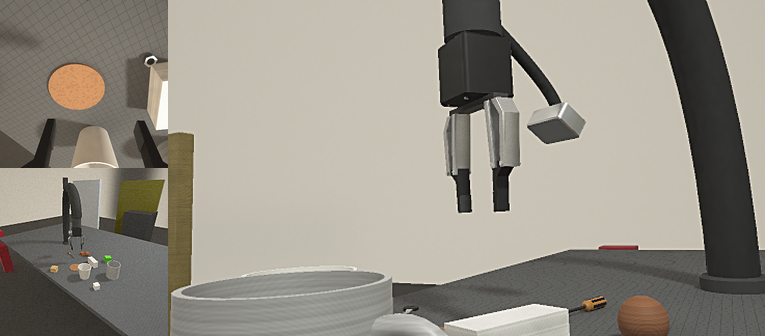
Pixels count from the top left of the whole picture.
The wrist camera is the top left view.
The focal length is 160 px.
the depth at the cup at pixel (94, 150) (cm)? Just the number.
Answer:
25.5
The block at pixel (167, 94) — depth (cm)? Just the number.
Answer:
20.2
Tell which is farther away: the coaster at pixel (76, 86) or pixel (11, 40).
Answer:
coaster at pixel (76, 86)
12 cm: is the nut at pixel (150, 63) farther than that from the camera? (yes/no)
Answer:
Yes.
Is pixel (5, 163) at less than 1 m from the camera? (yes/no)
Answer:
No.
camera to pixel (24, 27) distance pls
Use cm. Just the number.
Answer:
20.3
